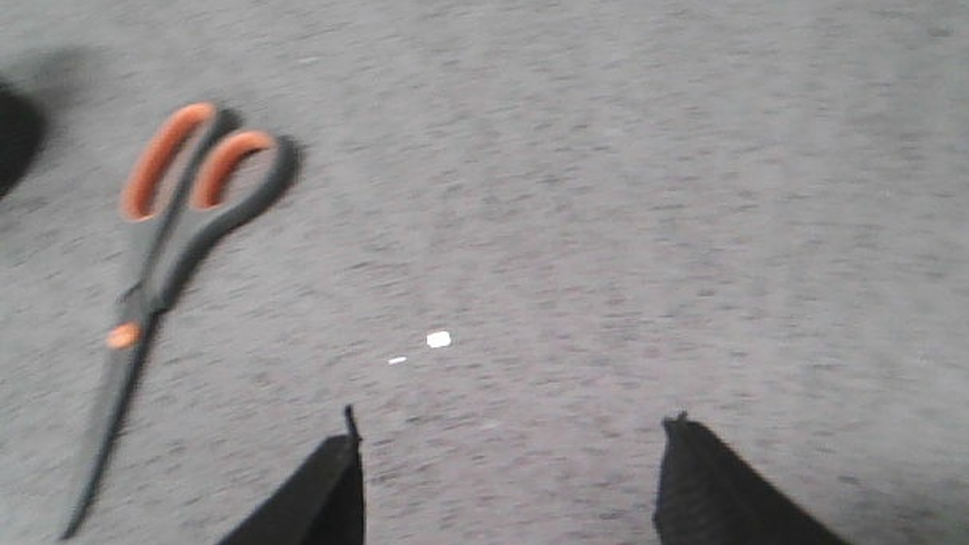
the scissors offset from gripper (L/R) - left by 0.144 meters
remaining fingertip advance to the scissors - 0.231 meters
